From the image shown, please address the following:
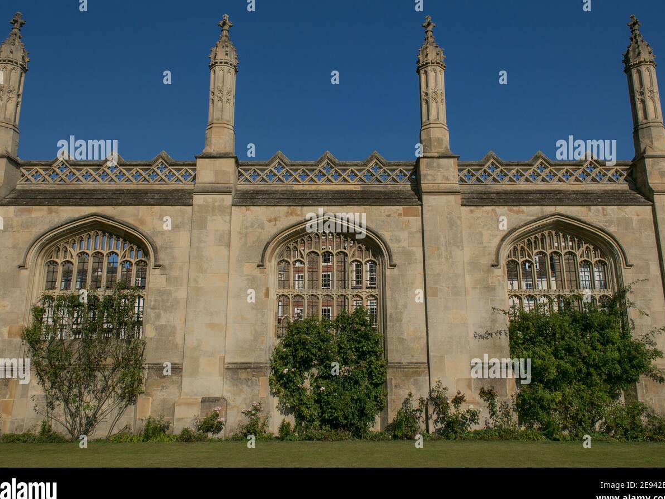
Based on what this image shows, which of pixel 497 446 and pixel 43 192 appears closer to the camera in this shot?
pixel 497 446

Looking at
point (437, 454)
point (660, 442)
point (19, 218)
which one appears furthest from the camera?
point (19, 218)

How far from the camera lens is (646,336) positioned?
1434 cm

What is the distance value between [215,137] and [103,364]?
676 cm

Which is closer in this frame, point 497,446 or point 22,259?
point 497,446

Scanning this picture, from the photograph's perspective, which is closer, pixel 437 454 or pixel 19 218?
pixel 437 454

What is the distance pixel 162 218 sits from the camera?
600 inches

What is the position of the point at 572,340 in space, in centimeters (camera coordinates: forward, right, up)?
(1406, 602, -227)

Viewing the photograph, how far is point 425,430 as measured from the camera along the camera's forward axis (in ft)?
44.5

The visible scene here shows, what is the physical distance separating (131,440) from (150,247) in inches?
191

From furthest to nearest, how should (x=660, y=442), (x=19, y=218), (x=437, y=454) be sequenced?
1. (x=19, y=218)
2. (x=660, y=442)
3. (x=437, y=454)

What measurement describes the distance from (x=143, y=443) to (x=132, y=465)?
3704 millimetres

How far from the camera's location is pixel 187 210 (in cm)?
1529

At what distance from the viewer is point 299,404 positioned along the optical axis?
14.1m

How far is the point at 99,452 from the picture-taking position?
1138 centimetres

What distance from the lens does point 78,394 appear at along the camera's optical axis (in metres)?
14.1

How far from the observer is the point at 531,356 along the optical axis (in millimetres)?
14039

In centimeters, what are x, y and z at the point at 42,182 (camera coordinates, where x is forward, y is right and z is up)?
(1610, -827, 191)

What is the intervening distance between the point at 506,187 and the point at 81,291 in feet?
39.4

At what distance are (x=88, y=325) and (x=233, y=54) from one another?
8.71 meters

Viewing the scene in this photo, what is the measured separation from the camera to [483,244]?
15101 mm

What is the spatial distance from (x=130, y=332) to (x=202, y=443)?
3726 millimetres

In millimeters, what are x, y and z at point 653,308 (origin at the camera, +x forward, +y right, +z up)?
(14629, 8369, -1532)
